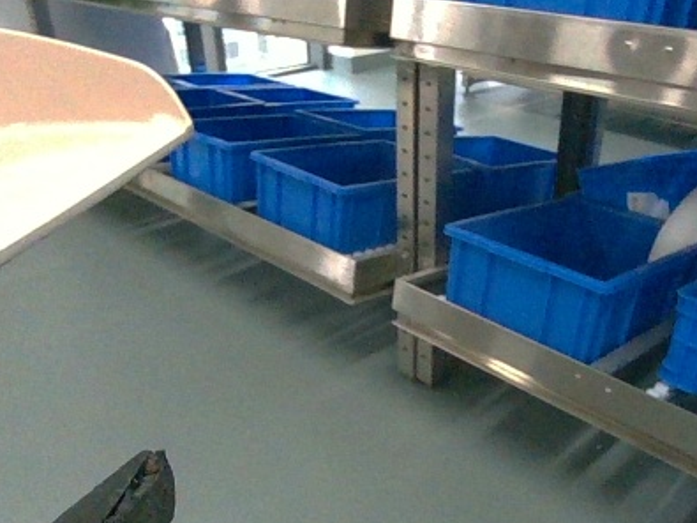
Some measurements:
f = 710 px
Q1. how far between the point at column 641, row 209 and the point at column 154, row 479
1. 1.11 m
2. 2.44 m
3. 1.65 m
A1. 3

Q2. how far between the point at column 530, row 295 and the point at column 535, row 9
1. 0.47 m
2. 0.23 m
A2. 1

Q3. how far between the point at column 429, row 30 and the point at column 588, row 230
1. 1.40 m
2. 0.68 m
3. 0.33 m
A3. 2

